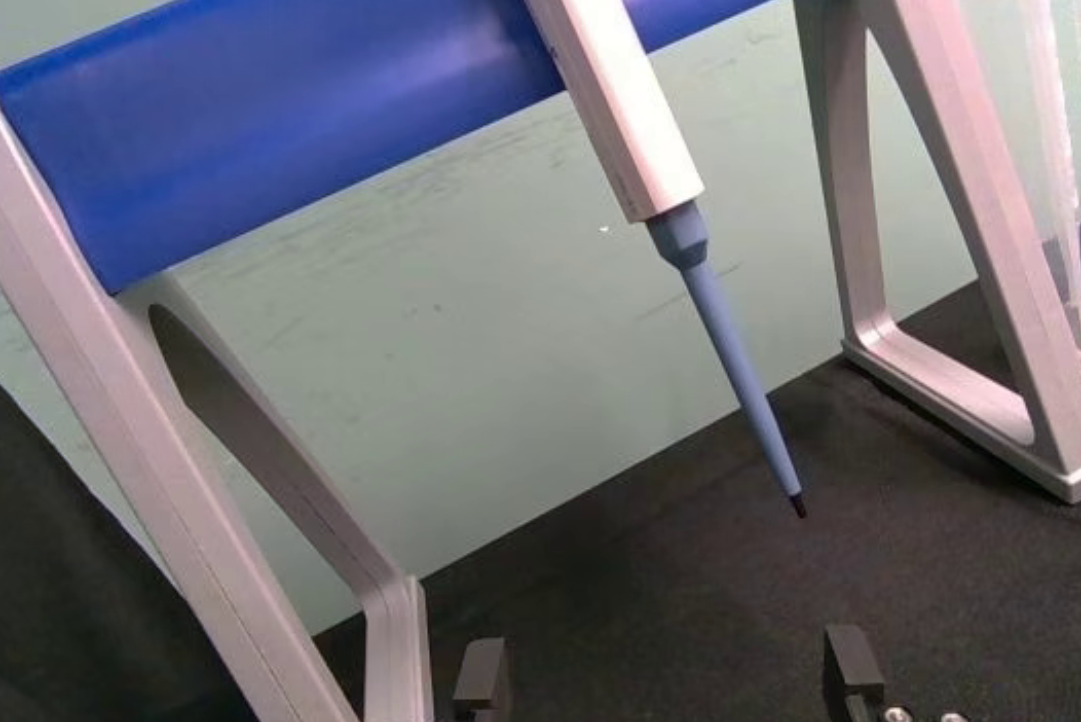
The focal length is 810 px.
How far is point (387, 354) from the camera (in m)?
0.676
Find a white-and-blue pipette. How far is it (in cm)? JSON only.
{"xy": [601, 56], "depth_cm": 22.0}
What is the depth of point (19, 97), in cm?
22.4
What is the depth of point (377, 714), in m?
0.323
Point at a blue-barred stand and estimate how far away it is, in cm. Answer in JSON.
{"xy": [284, 89], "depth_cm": 23.3}
